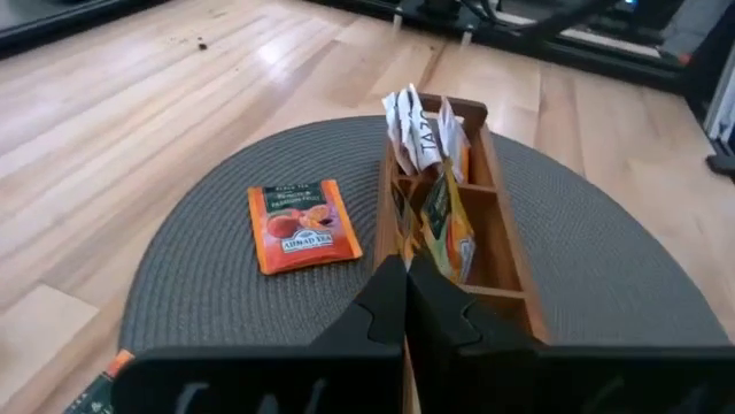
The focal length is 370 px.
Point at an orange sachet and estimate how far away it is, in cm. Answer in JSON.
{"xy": [302, 228], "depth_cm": 24.9}
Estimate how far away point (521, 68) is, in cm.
51.1
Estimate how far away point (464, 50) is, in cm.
53.0
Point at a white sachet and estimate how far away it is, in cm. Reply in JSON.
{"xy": [388, 101], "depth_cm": 25.9}
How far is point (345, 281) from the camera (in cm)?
23.1
